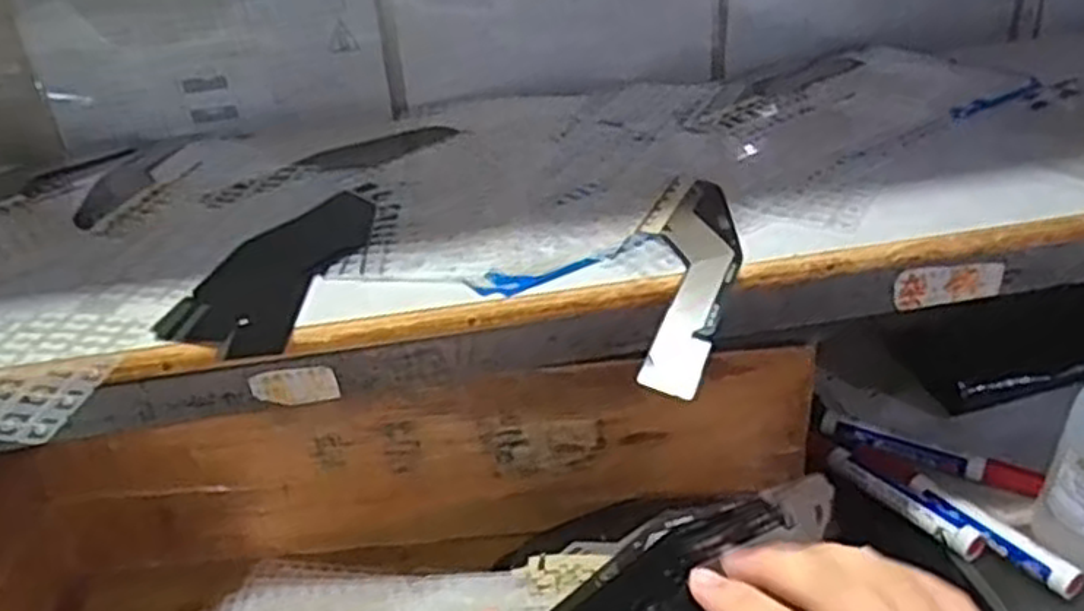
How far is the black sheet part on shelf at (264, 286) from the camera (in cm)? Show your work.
Opposite edges: (189, 344), (352, 192)
True size across the view: about 10.3 cm
Apparent size = sqrt((352 - 189)^2 + (344 - 192)^2) = 223 px
Focal length: about 930 px
Distance = focal length * true size / apparent size = 930 * 10.3 / 223 = 43.0 cm
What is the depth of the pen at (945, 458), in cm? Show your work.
Opposite edges: (820, 422), (1041, 487)
True size across the view: about 14.1 cm
Apparent size = sqrt((1041 - 820)^2 + (487 - 422)^2) = 230 px
Distance = focal length * true size / apparent size = 930 * 14.1 / 230 = 57.0 cm
